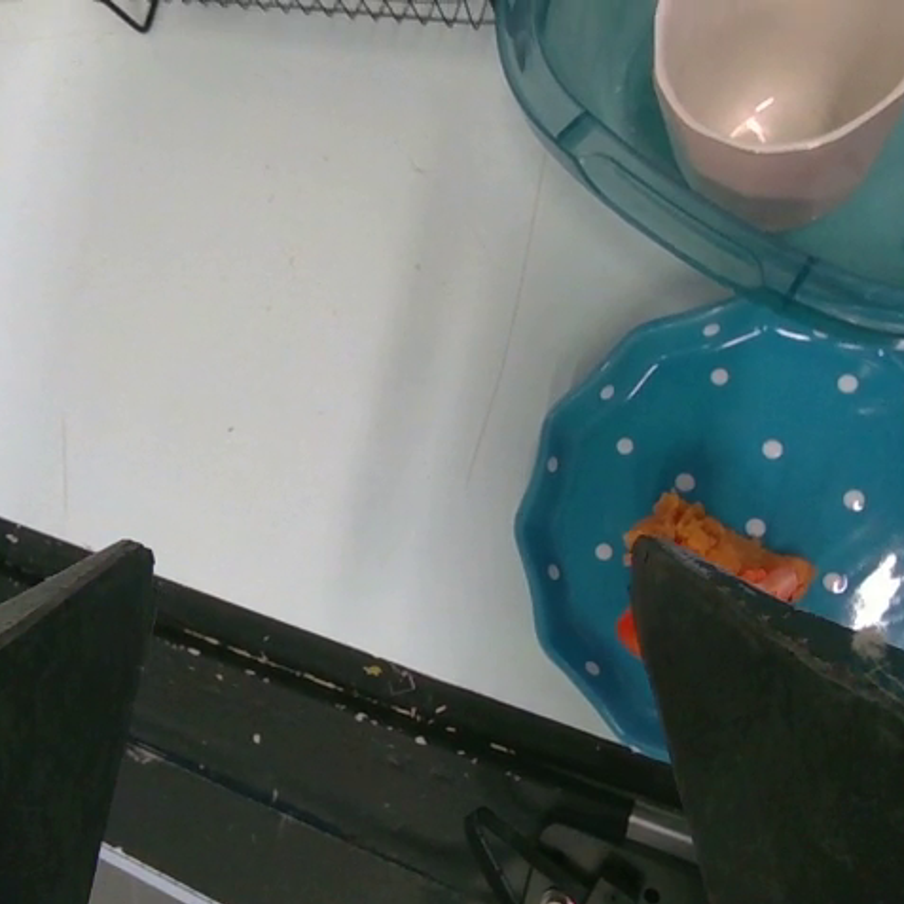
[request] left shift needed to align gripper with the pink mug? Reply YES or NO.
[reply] NO.
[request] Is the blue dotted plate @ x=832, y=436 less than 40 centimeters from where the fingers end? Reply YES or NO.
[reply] YES.
